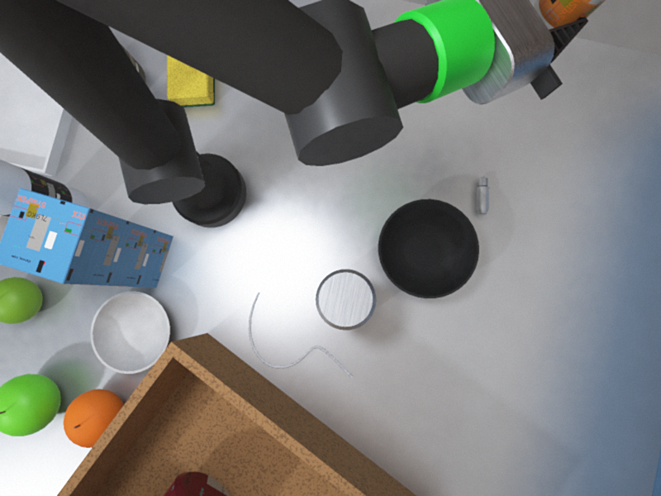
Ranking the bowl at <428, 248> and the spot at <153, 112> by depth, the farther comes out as the bowl at <428, 248>.
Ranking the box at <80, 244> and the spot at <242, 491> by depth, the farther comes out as the spot at <242, 491>.
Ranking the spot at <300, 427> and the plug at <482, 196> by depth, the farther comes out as the plug at <482, 196>.
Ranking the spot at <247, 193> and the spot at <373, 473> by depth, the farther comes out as the spot at <247, 193>.
